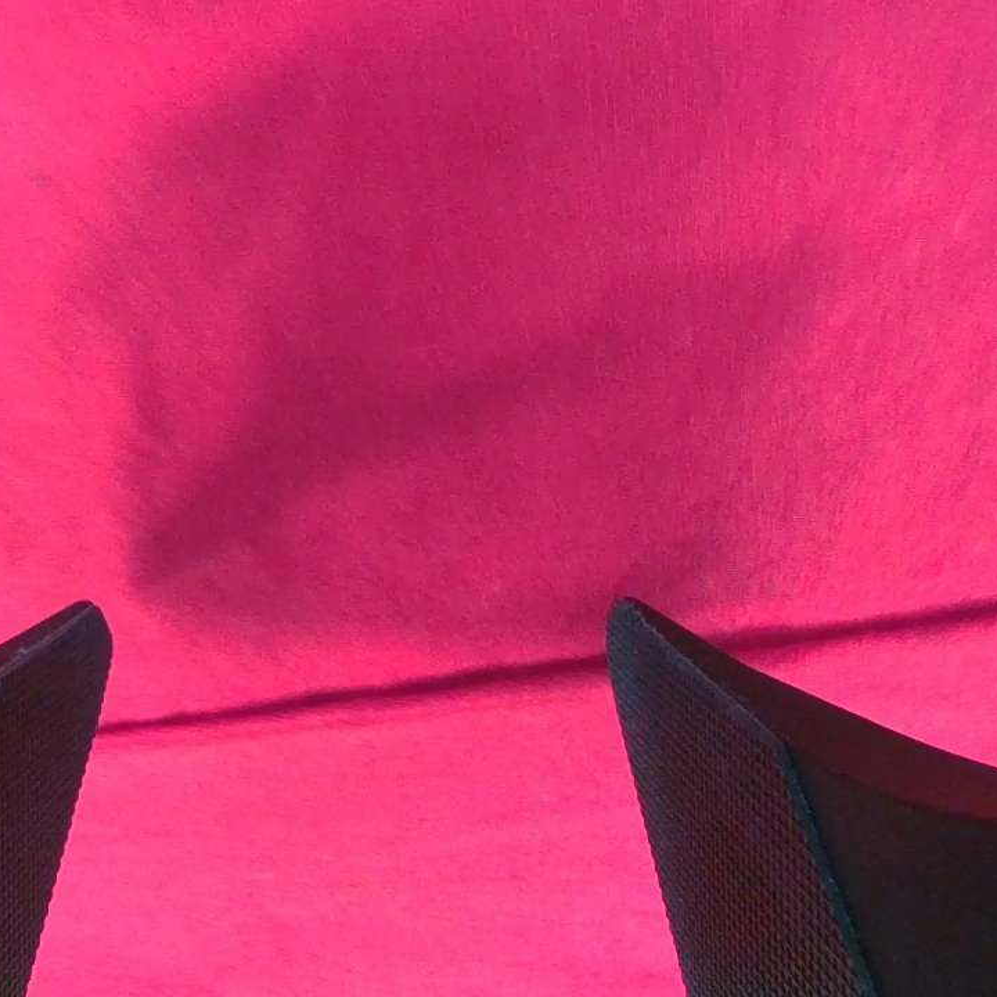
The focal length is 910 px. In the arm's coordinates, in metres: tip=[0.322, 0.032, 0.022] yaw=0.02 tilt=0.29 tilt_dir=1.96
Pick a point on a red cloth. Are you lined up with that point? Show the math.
Red cloth: at (344, 330)
Spot straight below the gripper: (363, 587)
Offset right in the image: about -0.001 m
Offset up in the image: about 0.048 m
Image right, in the arm's axes = (cos(yaw), sin(yaw)) = (cos(0.02), sin(0.02)) = (1.000, 0.020)
Image up, in the arm's axes = (-sin(yaw), cos(yaw)) = (-0.020, 1.000)
Move = offset right * image right + offset up * image up = -0.001 * (1.000, 0.020) + 0.048 * (-0.020, 1.000) = (-0.002, 0.048) m
New position = tip + move = (0.322, 0.032) + (-0.002, 0.048) = (0.320, 0.080) m
Length of the move = sqrt((-0.002)^2 + 0.048^2) = 0.048 m
Lined up (within 0.02 m)? 0.048 >= 0.02, so no
